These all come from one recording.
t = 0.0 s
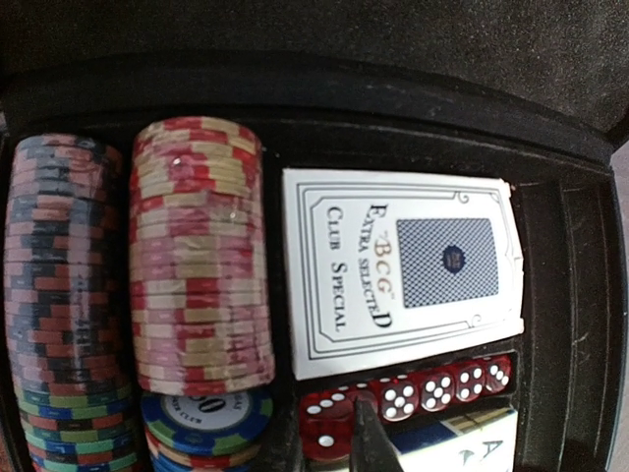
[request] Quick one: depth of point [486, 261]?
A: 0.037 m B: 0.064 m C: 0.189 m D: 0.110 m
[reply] D: 0.110 m
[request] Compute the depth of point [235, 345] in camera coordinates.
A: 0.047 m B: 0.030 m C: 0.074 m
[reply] C: 0.074 m
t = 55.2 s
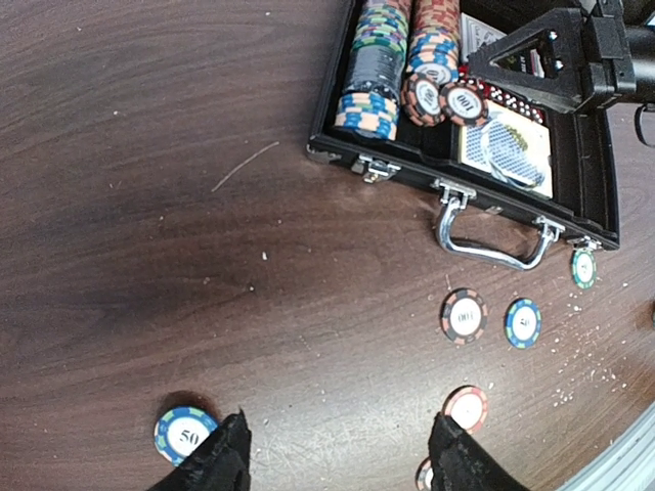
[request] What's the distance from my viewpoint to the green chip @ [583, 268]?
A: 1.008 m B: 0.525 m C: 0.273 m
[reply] C: 0.273 m
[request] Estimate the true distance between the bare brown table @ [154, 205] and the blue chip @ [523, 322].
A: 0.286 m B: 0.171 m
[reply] A: 0.286 m
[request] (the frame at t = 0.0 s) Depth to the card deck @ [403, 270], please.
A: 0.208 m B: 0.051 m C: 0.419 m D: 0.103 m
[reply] D: 0.103 m
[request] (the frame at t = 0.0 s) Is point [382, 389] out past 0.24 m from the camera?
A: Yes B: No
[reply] B: No
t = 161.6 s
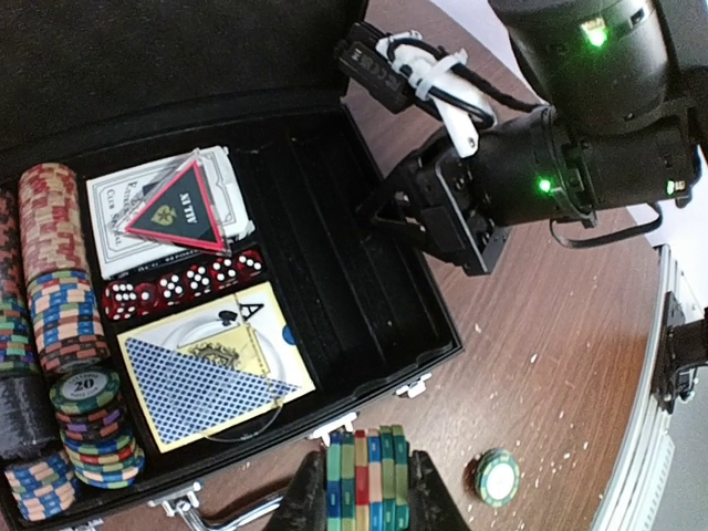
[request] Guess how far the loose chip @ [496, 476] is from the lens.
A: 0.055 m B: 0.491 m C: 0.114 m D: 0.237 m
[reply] D: 0.237 m
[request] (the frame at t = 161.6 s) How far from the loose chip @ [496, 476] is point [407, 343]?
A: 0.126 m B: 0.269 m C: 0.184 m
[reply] A: 0.126 m
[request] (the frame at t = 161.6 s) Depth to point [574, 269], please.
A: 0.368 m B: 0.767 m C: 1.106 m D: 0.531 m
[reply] A: 0.368 m
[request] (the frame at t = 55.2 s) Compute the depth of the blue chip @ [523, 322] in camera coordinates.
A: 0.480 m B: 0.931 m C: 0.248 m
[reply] C: 0.248 m
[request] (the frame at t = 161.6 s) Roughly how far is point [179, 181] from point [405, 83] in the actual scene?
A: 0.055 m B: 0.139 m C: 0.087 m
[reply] B: 0.139 m
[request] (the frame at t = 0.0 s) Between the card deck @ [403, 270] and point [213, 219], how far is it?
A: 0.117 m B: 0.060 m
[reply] B: 0.060 m
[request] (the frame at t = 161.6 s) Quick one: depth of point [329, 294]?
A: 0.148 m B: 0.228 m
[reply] B: 0.228 m
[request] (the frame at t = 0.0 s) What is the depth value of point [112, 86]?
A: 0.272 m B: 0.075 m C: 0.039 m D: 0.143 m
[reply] B: 0.075 m
